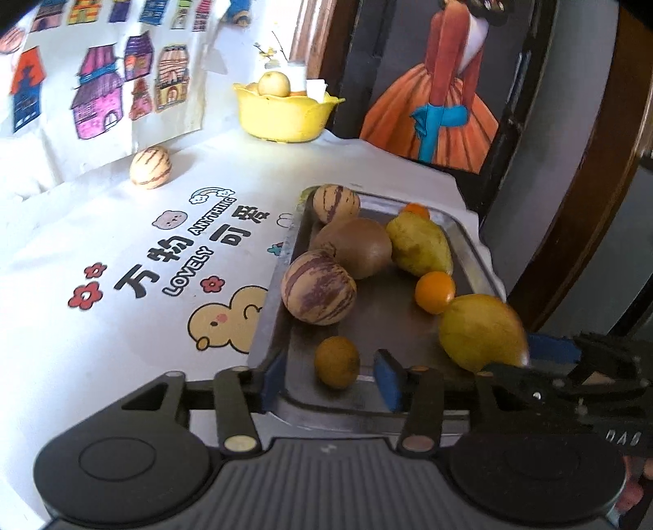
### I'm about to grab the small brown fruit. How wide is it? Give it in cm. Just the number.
2.6

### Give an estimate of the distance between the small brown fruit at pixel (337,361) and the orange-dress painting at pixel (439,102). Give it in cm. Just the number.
100.4

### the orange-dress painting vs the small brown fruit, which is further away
orange-dress painting

